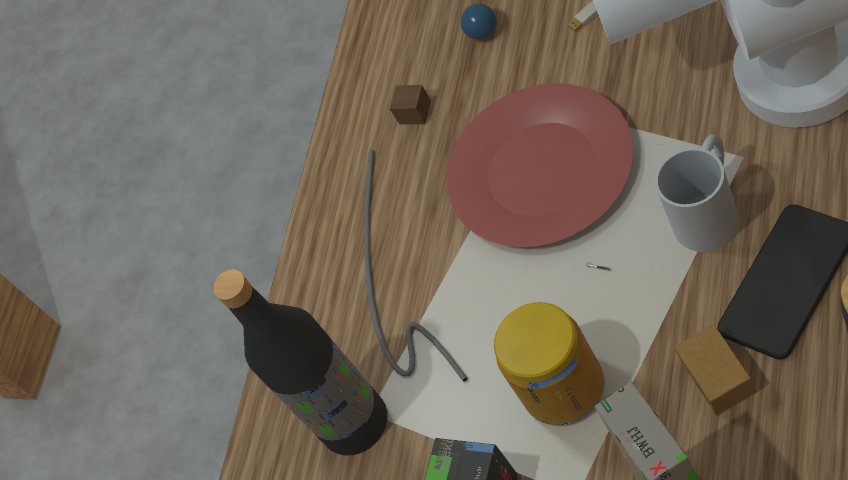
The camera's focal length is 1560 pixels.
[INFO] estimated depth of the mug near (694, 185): 1.59 meters.
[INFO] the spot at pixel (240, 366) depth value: 2.81 meters.
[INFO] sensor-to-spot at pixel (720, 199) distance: 1.52 meters.
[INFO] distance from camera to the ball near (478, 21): 1.79 meters.
